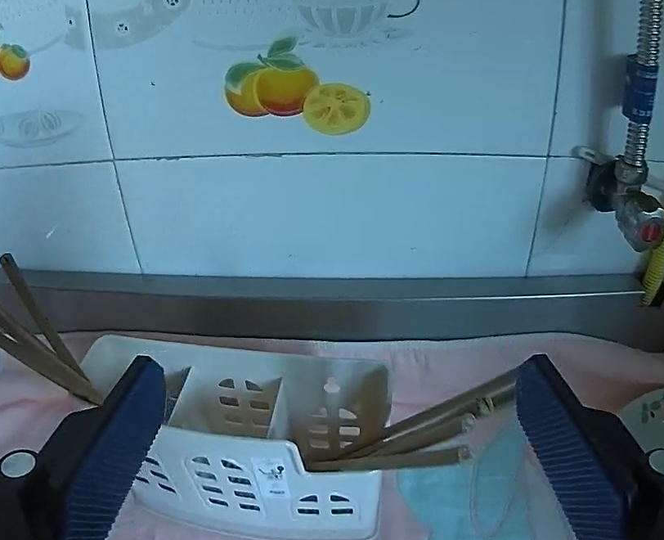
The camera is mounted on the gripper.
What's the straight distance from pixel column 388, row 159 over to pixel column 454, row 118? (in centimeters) 5.6 centimetres
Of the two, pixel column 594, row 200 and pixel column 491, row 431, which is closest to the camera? pixel column 594, row 200
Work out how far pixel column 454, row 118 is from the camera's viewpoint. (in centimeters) 33.0 centimetres
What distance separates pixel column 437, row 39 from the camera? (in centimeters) 29.8 centimetres
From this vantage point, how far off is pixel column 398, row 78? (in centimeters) 31.6 centimetres
